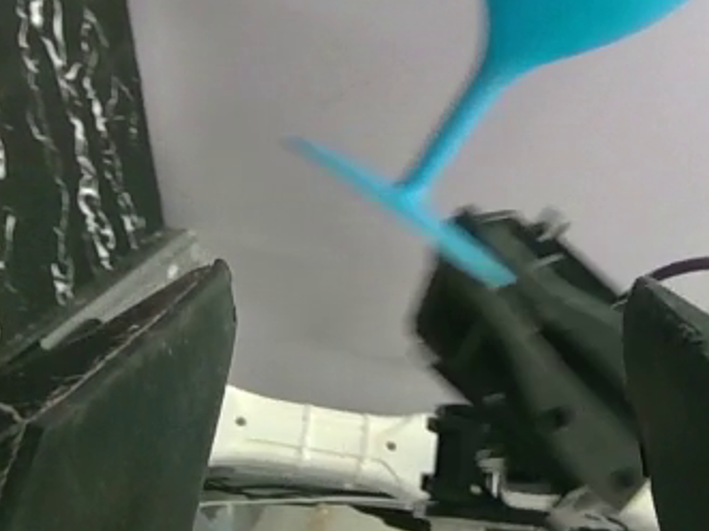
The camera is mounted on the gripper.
3D dist the spot at pixel <393, 76> to the spot at pixel <245, 1> (cm)	16.6
closer to camera (the spot at pixel <483, 324> vs the spot at pixel <384, 108>)	spot at pixel <483, 324>
camera depth of the spot at pixel <245, 1> (cm)	82.3
far object the spot at pixel <549, 384> vs the spot at pixel <52, 187>	spot at pixel <52, 187>
spatial distance the spot at pixel <669, 86> to the spot at pixel <384, 108> (cm)	27.5
the spot at pixel <669, 86> depth (from camera) (cm)	73.5
measured depth of the spot at pixel <393, 76> (cm)	81.1
